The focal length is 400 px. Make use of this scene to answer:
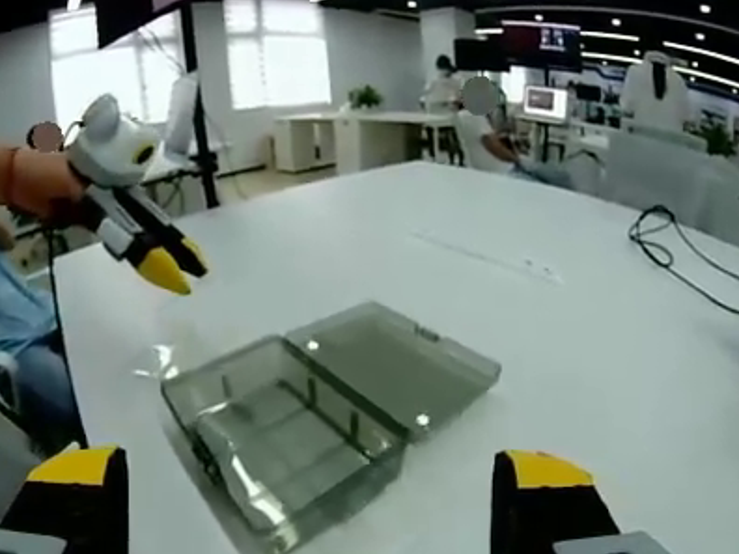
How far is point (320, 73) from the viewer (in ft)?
17.720

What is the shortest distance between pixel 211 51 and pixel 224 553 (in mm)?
5551

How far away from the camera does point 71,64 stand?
10.613 feet

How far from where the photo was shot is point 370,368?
0.330m

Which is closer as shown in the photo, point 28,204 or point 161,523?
point 161,523

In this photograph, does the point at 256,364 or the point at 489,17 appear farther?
the point at 489,17

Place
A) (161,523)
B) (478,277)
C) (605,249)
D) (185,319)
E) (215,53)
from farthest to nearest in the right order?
(215,53)
(605,249)
(478,277)
(185,319)
(161,523)

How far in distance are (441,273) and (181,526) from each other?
0.446m

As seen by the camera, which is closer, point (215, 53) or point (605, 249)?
point (605, 249)

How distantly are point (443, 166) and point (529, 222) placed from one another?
57.4cm

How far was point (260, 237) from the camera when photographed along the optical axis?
2.263 ft

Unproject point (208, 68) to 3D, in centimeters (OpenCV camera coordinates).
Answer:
(-202.7, -278.0, 434.7)

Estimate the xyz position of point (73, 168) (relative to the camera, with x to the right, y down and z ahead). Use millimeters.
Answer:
(-265, -102, 276)

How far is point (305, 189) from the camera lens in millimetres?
1014

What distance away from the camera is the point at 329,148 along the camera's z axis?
16.627ft

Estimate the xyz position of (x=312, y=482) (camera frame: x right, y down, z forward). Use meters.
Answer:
(-0.036, 0.144, 0.248)

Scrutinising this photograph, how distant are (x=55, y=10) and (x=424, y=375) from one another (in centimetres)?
568.2

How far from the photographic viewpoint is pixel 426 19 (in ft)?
17.766

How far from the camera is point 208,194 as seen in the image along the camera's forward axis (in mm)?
1059

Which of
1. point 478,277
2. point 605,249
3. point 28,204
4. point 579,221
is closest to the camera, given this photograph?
point 28,204

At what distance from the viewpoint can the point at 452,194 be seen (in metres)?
0.941

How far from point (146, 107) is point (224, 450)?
511.8 cm

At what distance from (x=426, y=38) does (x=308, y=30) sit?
1.910 m
